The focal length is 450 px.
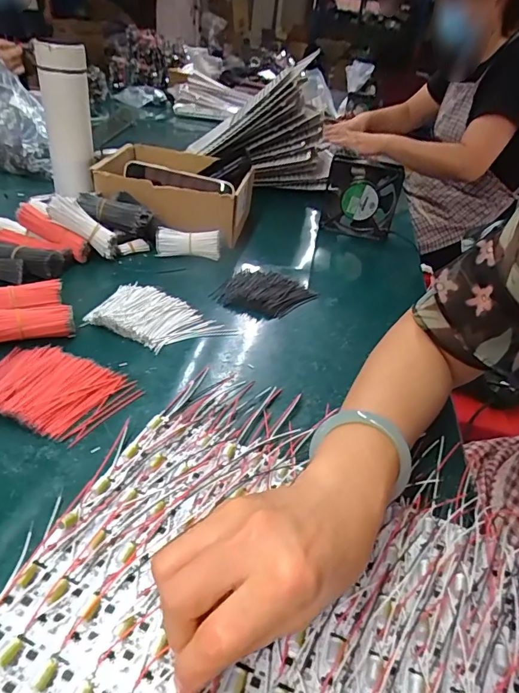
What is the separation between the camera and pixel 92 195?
24.52 inches

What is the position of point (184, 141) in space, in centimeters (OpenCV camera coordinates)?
(-25.2, -68.8, 150.3)

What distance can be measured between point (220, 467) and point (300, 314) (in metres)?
0.263

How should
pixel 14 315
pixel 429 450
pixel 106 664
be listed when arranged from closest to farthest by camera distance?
pixel 106 664
pixel 429 450
pixel 14 315

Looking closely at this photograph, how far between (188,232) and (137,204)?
79mm

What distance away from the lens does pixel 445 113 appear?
1.220 metres

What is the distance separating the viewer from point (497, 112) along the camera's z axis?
3.490 ft

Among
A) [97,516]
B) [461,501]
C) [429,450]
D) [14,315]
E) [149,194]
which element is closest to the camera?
[97,516]

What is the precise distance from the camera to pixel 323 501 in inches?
9.82

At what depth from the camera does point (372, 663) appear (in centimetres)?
24.5

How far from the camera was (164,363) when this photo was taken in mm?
449

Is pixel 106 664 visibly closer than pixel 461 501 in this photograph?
Yes

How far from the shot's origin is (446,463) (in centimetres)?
37.2

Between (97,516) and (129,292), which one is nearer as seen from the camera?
(97,516)

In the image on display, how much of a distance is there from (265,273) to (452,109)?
0.933 metres

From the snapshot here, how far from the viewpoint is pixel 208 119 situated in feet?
4.993

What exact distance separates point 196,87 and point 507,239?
4.842ft

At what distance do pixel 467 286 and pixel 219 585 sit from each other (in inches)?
10.75

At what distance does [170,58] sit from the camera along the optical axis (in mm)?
1737

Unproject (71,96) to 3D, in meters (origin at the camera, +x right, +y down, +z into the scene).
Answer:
(-0.285, -0.379, 0.679)

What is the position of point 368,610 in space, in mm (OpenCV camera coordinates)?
(64, 155, 263)

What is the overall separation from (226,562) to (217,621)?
0.025 meters

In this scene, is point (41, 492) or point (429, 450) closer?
point (41, 492)
